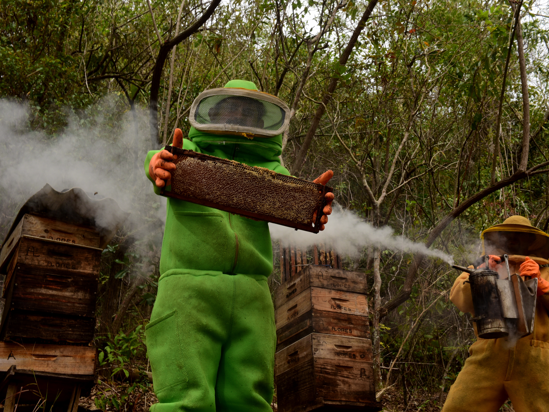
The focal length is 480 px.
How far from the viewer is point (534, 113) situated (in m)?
7.37

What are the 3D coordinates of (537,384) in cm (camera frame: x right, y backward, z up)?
(153, -280, -104)

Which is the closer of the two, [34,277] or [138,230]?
[34,277]

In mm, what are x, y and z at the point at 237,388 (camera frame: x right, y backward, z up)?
(-181, -2396, -900)

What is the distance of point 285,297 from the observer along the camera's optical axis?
3878 millimetres

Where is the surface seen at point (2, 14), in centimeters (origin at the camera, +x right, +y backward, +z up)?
(-346, -621, 243)

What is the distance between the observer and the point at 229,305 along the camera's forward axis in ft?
8.05

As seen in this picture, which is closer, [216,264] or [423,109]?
[216,264]

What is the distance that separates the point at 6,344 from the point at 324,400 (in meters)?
2.04

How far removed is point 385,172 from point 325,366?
4196mm

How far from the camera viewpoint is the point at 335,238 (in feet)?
16.1

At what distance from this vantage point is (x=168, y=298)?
243 cm

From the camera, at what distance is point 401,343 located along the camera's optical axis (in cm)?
577

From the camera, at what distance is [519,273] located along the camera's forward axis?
3013 mm

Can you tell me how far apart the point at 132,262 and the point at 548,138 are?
640 centimetres

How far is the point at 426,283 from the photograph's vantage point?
5.99 meters

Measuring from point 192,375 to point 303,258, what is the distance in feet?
8.44

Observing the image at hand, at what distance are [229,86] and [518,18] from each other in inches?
106

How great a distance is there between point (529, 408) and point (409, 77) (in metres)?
4.41

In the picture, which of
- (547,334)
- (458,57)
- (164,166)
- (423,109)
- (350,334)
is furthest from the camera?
(423,109)

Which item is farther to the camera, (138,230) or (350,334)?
(138,230)

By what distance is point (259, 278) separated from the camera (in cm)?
265

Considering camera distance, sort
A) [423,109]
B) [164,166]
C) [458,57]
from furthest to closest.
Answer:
[423,109], [458,57], [164,166]
